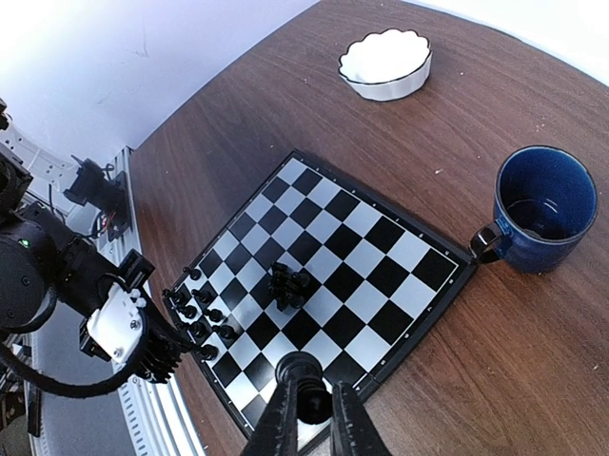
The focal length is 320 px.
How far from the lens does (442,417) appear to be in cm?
23.3

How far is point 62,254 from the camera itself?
0.209 metres

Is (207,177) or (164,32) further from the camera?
(164,32)

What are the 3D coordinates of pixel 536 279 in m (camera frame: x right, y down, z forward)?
(0.212, 0.051, 0.249)

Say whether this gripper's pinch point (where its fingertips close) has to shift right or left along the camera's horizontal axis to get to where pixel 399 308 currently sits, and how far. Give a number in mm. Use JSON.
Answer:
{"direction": "right", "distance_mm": 80}

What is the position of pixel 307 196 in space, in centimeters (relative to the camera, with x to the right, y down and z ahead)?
(-0.2, -3.5, 38.6)

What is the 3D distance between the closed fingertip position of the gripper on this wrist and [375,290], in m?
0.216

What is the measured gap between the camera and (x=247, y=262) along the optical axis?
378mm

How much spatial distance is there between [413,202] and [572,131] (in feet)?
0.743

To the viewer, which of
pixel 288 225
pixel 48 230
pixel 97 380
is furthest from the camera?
pixel 97 380

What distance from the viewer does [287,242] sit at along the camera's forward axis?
36.6cm

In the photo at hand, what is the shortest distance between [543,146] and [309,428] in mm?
326

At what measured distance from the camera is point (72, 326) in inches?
20.31

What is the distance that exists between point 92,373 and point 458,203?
2.005 ft

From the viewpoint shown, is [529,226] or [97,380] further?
[97,380]

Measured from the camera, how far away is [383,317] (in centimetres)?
28.4

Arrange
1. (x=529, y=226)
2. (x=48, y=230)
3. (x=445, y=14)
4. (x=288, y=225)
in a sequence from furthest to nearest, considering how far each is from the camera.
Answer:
(x=445, y=14)
(x=288, y=225)
(x=529, y=226)
(x=48, y=230)

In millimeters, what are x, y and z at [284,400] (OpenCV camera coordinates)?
(-7, 48, 79)

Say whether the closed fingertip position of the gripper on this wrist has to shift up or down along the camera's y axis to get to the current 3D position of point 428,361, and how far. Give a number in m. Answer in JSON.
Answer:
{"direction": "down", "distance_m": 0.069}

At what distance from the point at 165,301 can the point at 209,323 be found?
95 mm

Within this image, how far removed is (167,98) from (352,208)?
24.73 inches

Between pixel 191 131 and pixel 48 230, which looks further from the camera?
pixel 191 131

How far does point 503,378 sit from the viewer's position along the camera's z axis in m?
0.225

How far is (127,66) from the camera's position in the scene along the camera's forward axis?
2.029 ft

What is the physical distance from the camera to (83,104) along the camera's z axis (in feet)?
2.038

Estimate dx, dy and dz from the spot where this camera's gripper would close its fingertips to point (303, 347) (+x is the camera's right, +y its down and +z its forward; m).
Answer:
(-0.008, 0.065, 0.210)

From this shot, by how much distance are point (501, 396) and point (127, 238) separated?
24.62 inches
